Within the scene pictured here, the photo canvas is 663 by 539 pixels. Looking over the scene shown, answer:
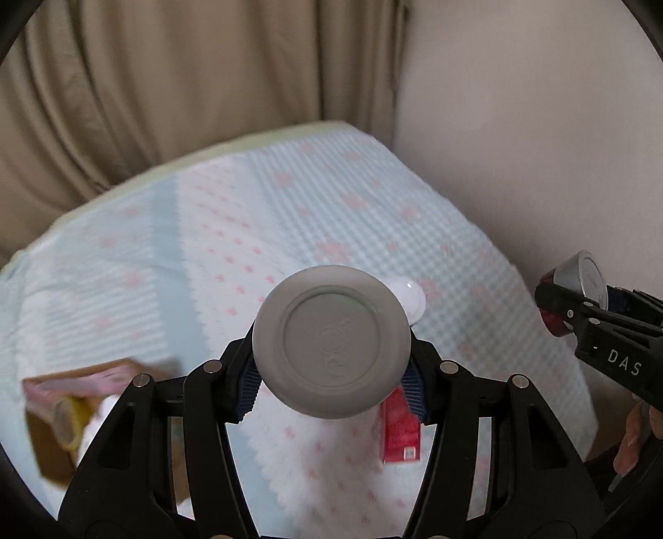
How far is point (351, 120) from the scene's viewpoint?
0.767 m

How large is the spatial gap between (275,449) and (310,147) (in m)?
0.629

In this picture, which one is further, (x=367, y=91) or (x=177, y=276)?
(x=367, y=91)

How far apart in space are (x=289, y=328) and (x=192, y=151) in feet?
2.347

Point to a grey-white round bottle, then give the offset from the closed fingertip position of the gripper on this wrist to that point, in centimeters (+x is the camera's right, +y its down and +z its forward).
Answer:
[332,342], offset (0.1, -0.6, -4.4)

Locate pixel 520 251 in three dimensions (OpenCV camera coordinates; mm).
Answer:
(443, -19, 475)

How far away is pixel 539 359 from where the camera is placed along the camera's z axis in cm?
29.7

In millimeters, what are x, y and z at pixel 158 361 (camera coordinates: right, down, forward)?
(-268, 158, 306)

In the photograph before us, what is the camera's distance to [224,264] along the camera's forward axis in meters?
0.401

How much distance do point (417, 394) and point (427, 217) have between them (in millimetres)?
451

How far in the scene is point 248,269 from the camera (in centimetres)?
39.9

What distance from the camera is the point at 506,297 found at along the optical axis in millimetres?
368

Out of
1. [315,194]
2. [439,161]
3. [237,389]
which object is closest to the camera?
[237,389]

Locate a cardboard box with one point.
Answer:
(49,450)

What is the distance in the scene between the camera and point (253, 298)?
37.3 cm

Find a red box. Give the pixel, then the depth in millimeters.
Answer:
(401, 431), 231 millimeters

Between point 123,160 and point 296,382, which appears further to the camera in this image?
point 123,160

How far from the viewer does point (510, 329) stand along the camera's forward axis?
1.092ft

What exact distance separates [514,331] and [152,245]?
26.85 inches

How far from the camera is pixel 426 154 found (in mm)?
660
